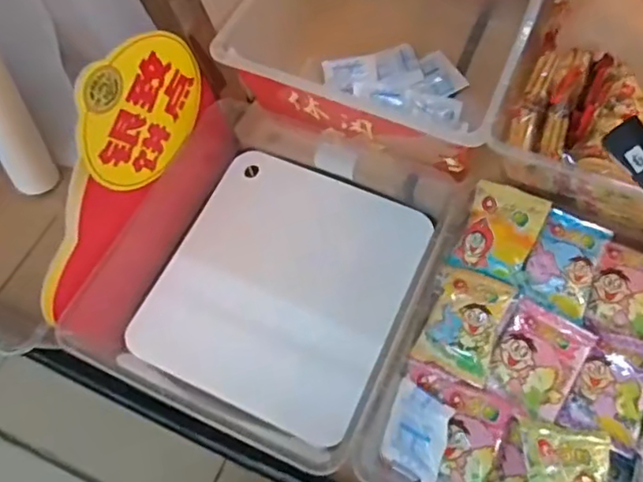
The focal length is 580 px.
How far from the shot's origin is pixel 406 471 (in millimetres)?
531

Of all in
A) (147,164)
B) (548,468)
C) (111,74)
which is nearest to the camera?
(548,468)

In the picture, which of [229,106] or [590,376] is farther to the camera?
[229,106]

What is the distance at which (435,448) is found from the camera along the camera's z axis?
51.0 cm

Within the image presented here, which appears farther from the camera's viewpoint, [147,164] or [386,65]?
[386,65]

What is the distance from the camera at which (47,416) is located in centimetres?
158.0

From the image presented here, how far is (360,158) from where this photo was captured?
655 mm

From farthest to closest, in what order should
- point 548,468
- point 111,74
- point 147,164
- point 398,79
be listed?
point 398,79, point 147,164, point 111,74, point 548,468

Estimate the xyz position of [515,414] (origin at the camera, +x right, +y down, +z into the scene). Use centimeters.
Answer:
(16.9, 14.8, 50.0)

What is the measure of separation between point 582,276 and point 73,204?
0.471 metres

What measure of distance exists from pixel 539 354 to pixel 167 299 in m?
0.386

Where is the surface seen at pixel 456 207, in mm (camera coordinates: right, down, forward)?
(141, -35, 588)

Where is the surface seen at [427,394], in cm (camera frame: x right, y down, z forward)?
(9.6, 13.4, 52.5)

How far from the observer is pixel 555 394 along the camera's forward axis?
49.6 centimetres

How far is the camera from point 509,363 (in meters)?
0.520

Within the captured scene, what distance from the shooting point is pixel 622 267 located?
52.4 cm

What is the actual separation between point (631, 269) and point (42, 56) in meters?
0.699

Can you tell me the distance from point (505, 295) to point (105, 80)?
404 millimetres

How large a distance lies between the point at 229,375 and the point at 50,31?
44.8 centimetres

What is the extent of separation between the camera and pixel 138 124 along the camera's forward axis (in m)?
0.579

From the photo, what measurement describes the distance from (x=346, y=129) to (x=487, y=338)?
249 millimetres

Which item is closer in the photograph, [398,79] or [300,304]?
[300,304]

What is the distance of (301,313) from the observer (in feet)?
2.035
